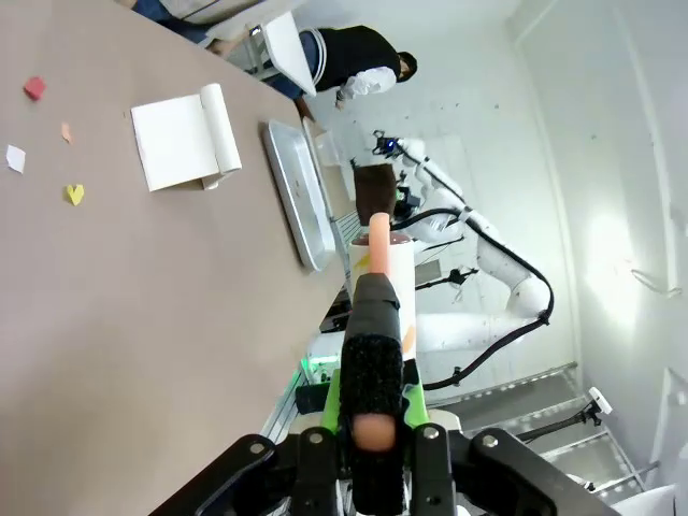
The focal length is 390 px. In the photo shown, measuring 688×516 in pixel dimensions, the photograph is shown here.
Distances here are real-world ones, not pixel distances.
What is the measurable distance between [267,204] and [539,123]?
3.67 m

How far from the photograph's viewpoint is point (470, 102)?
3.52 metres

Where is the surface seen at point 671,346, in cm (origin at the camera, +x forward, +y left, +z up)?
(202.3, -232.8, -58.9)

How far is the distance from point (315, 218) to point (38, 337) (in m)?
0.87

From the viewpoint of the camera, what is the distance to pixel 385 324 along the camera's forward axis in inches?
4.63

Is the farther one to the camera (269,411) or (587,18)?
(587,18)

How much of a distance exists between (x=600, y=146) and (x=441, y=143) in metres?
1.59

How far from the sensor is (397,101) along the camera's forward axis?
143.56 inches

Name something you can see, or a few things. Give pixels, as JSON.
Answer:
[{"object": "cleaning roller", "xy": [383, 264]}]

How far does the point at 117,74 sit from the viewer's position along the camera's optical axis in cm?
35.4

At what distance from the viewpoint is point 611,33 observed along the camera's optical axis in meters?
1.79

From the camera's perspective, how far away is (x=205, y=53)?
0.60 m

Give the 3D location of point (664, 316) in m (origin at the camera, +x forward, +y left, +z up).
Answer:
(2.080, -2.278, -0.374)

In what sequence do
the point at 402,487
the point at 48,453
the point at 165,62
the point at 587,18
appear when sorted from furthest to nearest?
the point at 587,18
the point at 165,62
the point at 48,453
the point at 402,487

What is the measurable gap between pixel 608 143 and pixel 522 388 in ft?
9.55

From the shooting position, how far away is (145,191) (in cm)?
38.4

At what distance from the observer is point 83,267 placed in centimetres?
27.6
